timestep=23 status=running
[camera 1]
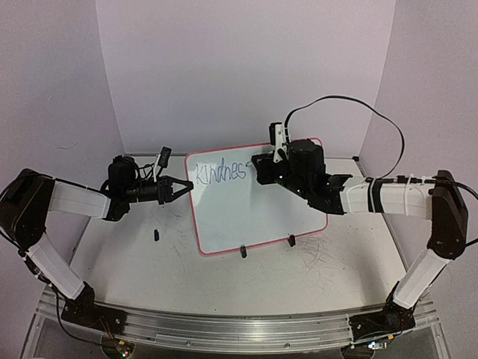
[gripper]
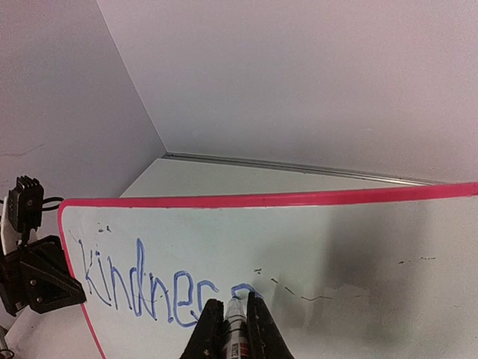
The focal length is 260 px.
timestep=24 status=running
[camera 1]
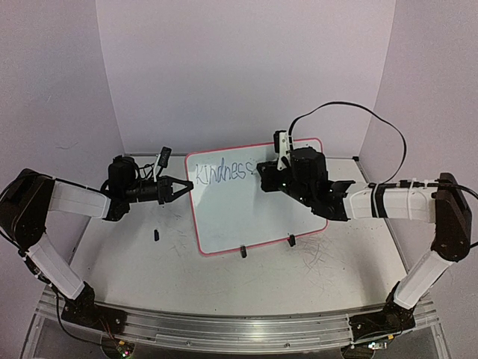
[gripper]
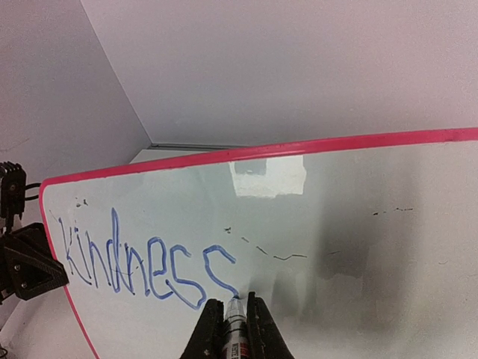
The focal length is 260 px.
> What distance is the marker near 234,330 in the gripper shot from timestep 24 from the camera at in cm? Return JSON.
{"value_cm": 6.9}
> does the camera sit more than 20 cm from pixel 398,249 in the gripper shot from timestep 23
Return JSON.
{"value": false}
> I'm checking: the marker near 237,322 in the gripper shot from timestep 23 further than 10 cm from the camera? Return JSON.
{"value": false}
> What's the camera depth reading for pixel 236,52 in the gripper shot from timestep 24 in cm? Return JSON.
{"value_cm": 47.0}
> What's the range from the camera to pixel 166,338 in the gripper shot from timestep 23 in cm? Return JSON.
{"value_cm": 16.7}
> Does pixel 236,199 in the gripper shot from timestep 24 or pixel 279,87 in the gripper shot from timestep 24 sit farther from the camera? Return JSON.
{"value": "pixel 279,87 in the gripper shot from timestep 24"}
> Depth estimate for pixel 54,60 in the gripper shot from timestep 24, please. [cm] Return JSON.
{"value_cm": 50.4}
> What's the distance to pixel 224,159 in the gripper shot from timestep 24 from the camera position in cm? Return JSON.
{"value_cm": 12.9}
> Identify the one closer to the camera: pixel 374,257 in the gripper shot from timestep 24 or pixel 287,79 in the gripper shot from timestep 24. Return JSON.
{"value": "pixel 374,257 in the gripper shot from timestep 24"}
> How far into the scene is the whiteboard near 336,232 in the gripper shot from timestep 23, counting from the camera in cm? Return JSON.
{"value_cm": 11.5}
